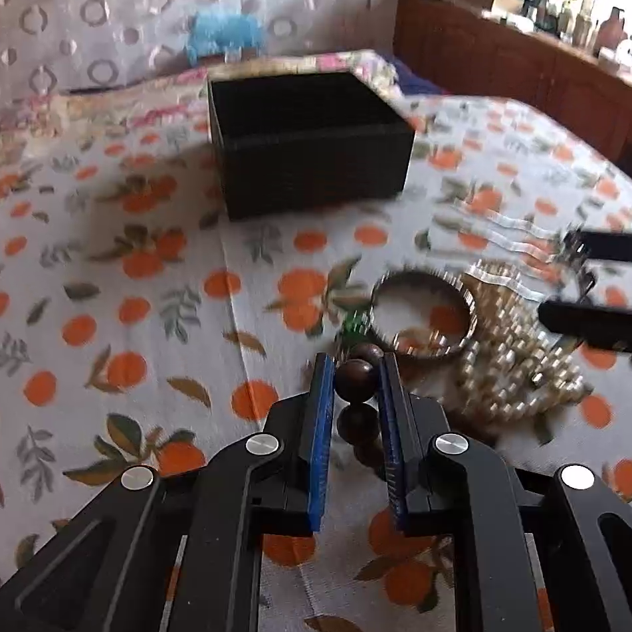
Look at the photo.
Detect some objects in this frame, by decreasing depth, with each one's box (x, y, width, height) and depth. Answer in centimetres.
- blue plastic bag: [186, 11, 77, 55], 167.3 cm
- silver bangle bracelet: [368, 267, 110, 95], 23.2 cm
- black open box: [209, 71, 206, 149], 23.0 cm
- pearl necklace: [455, 261, 136, 162], 19.2 cm

